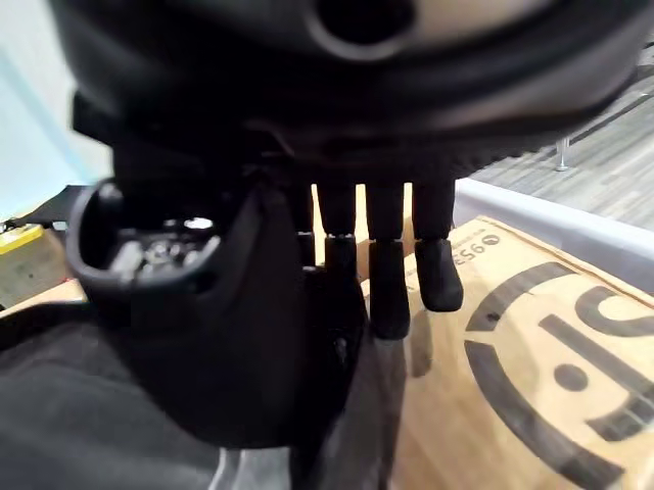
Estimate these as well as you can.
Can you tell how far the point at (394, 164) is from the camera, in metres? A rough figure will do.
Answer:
0.06
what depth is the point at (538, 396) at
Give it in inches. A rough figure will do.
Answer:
4
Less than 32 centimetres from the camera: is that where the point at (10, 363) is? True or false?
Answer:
True
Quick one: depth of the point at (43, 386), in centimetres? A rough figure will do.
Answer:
17
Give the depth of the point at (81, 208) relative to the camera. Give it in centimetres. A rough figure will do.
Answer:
5
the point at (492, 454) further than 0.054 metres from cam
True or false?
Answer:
True
